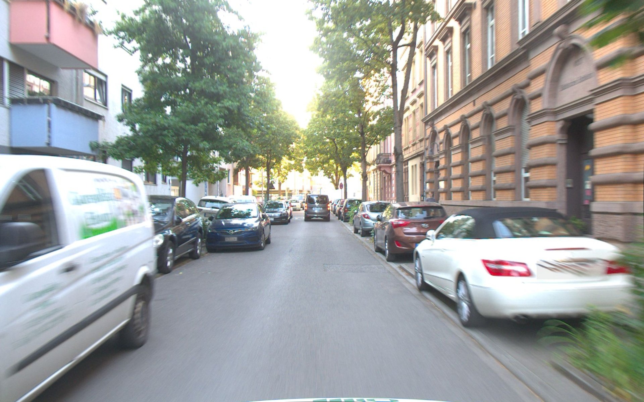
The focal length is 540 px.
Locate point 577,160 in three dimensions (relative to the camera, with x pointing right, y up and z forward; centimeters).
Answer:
(688, 97, 1488)

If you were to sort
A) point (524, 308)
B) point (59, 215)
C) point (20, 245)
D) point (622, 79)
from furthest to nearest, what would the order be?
point (622, 79)
point (524, 308)
point (59, 215)
point (20, 245)

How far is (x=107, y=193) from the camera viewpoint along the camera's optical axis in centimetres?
500

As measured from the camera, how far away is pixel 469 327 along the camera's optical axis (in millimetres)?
6489

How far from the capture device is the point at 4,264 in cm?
323

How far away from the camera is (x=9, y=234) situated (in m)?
3.20

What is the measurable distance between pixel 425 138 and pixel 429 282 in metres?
24.1

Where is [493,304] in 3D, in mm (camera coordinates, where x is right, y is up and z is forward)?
(1831, -1120, 5963)

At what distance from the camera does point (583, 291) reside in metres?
5.68

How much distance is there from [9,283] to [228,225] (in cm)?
1347

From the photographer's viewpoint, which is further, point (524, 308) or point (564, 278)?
point (524, 308)

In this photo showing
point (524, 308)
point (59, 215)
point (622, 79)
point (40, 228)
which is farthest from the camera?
point (622, 79)

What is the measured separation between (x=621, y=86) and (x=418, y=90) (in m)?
24.3

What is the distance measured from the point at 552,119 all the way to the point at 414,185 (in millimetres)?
22242

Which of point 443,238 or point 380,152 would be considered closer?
point 443,238

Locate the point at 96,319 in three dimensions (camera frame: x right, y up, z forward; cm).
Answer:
(-185, -93, 435)

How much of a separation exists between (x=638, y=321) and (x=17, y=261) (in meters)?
4.64

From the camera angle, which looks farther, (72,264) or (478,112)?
(478,112)

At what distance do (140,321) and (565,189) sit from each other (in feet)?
41.4

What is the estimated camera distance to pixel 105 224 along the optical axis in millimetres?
4837

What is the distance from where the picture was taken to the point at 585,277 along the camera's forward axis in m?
5.24

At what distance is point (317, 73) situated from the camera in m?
20.4

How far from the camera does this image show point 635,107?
11283 millimetres
